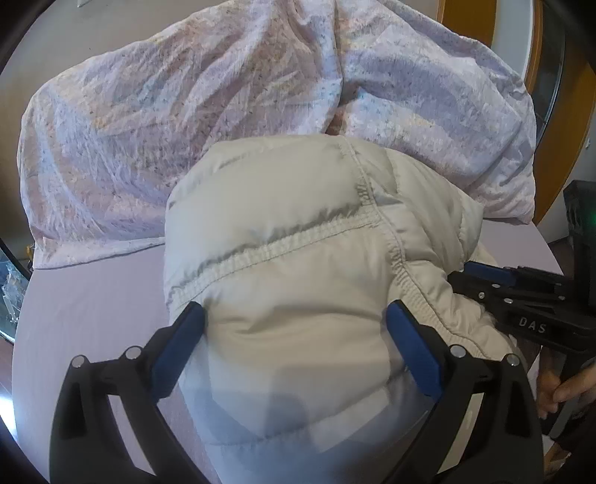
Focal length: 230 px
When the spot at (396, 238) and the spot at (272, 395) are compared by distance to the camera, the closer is the spot at (272, 395).
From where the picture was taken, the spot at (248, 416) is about 3.3 in away.
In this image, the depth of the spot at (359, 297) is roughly 4.3 in.
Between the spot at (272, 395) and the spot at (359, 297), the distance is 2.5 in.
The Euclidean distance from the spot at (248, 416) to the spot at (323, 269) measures 3.3 in.
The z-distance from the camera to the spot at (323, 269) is 4.4 in.
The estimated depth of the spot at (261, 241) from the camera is 4.7 in.
